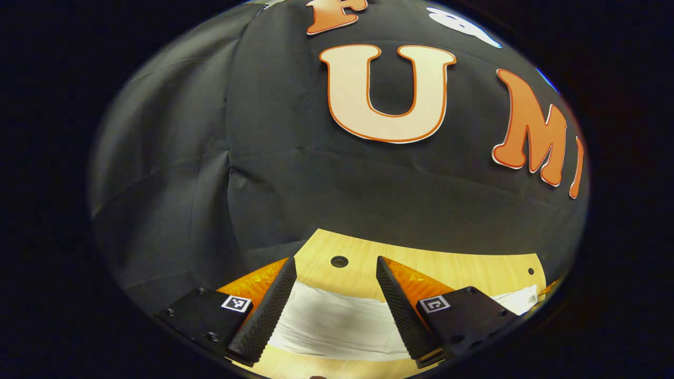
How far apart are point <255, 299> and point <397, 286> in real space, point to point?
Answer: 92 mm
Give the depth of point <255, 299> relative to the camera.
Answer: 74 mm
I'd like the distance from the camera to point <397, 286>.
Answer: 92 mm
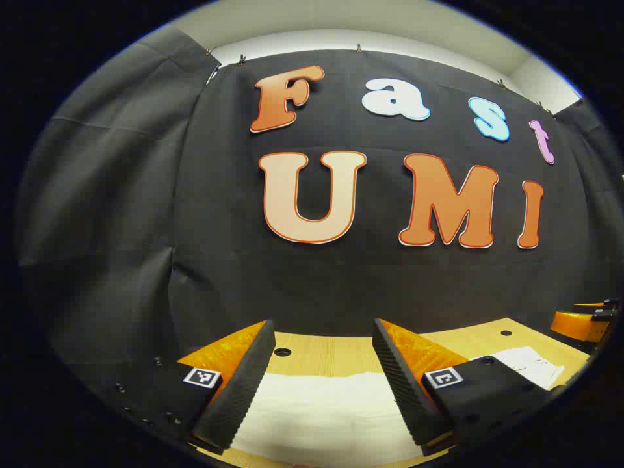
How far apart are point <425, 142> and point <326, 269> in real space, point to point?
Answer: 596 mm
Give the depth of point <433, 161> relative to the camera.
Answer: 567 mm
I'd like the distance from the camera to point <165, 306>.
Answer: 529 mm
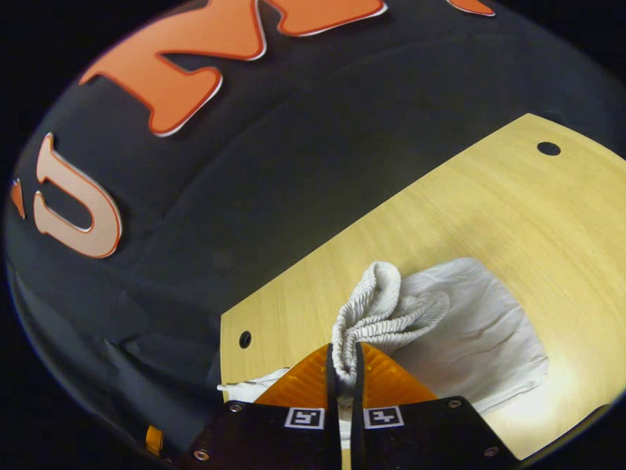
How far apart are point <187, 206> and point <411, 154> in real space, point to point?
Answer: 474 mm
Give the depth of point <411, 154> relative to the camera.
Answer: 427 mm
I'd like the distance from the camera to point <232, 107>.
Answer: 294 mm
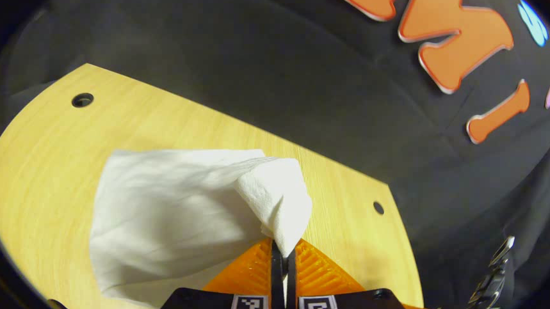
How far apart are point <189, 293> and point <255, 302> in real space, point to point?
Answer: 31 mm
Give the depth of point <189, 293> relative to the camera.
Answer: 68 mm
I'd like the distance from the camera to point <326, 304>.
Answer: 63 mm
